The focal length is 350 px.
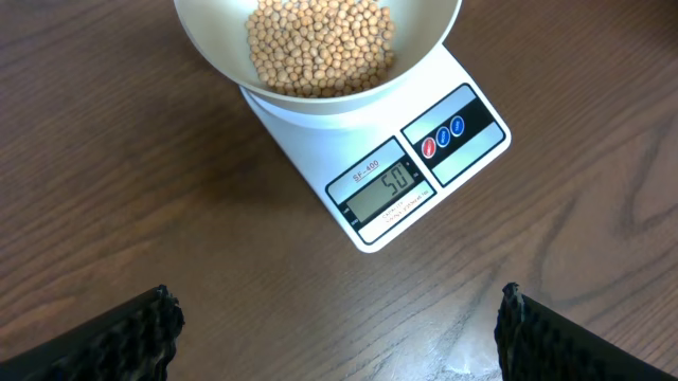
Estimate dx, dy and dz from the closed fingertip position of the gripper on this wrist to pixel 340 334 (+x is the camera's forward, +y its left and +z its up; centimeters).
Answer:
(16.1, 0.0, -7.4)

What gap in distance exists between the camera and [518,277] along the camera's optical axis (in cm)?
26.5

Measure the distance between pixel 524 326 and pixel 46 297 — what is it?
32.1 centimetres

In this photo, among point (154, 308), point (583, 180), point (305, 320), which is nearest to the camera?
point (154, 308)

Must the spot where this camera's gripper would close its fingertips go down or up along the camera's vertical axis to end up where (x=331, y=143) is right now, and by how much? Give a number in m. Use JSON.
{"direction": "up", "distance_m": 0.069}

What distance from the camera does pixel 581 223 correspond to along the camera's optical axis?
0.27 meters

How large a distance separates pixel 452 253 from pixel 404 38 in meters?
0.16

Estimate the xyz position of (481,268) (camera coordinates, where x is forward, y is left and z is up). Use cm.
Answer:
(26.6, -10.9, -6.0)

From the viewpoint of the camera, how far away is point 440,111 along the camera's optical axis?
0.27 metres

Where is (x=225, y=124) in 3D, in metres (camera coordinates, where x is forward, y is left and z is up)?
(0.282, 0.096, 0.055)

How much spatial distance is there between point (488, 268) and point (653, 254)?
13.3 cm

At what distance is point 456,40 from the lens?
29.8cm

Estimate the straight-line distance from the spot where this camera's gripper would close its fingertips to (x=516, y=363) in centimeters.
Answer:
5.0

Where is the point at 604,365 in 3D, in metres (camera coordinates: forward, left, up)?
(0.062, -0.048, -0.032)

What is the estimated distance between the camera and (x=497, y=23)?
0.30 meters

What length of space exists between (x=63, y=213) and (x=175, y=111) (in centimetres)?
11.7

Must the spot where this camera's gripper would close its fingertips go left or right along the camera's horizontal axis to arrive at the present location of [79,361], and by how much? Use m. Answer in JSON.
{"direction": "left", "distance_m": 0.048}

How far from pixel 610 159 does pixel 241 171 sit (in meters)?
0.30

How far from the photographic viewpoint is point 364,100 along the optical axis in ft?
0.63

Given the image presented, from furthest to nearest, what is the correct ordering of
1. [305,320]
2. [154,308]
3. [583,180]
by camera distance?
[583,180]
[305,320]
[154,308]

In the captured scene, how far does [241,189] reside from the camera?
27.3 centimetres

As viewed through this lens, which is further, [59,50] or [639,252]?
[59,50]

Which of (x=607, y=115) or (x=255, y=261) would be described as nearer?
(x=255, y=261)

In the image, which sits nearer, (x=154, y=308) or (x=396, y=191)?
(x=154, y=308)

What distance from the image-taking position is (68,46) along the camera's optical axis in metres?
0.29

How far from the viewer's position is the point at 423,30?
0.22m

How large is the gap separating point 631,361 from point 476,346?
219 millimetres
